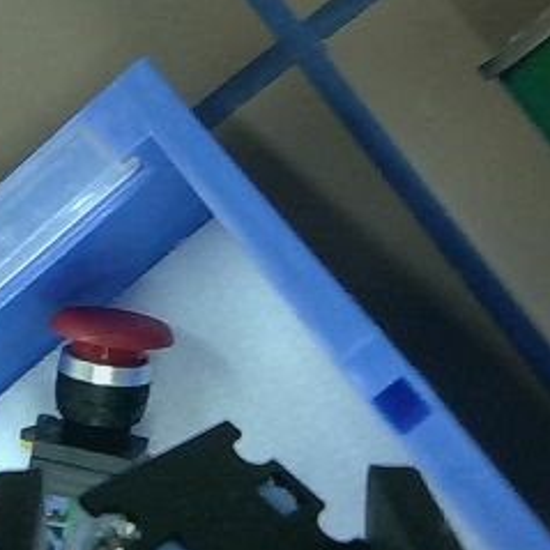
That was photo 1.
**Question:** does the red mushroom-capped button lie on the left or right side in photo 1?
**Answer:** Left

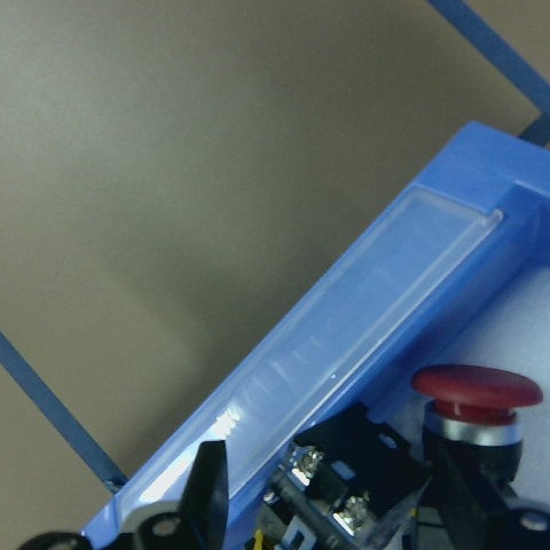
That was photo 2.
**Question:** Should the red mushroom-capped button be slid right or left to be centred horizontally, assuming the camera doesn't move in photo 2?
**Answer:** Left

